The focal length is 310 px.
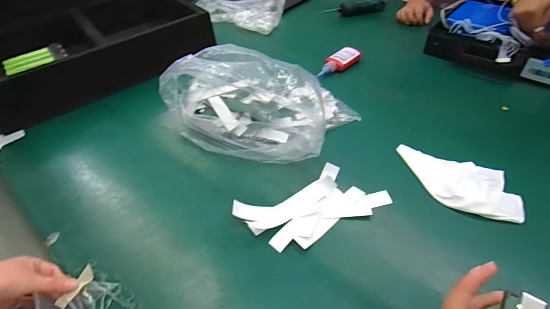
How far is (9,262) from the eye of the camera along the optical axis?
40.6 centimetres

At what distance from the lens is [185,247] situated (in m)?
0.464

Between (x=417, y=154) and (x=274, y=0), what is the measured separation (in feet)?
2.320

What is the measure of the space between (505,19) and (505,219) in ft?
1.767

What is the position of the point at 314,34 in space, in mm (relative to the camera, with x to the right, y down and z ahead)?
(135, -407, 1045)

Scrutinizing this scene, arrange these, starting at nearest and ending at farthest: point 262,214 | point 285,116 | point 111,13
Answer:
1. point 262,214
2. point 285,116
3. point 111,13

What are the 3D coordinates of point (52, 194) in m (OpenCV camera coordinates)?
(-0.405, 0.074, 0.561)

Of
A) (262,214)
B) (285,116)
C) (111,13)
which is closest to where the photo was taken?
(262,214)

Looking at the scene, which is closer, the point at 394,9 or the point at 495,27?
the point at 495,27

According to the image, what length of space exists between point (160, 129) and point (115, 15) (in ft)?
1.820

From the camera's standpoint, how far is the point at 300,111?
0.618 m

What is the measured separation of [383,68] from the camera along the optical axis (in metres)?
0.946

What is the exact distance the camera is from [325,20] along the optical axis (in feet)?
3.333

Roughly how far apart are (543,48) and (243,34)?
2.692 feet

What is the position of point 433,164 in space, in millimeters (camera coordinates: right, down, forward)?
(275, 17, 534)

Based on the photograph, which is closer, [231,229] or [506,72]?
[231,229]

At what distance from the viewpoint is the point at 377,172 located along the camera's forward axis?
0.544 metres

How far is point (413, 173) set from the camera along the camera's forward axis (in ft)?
1.731

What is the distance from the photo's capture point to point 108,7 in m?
0.950

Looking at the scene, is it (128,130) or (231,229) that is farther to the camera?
(128,130)

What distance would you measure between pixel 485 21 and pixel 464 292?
843 millimetres

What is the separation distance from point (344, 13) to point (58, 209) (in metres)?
0.927

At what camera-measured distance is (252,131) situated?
1.948ft
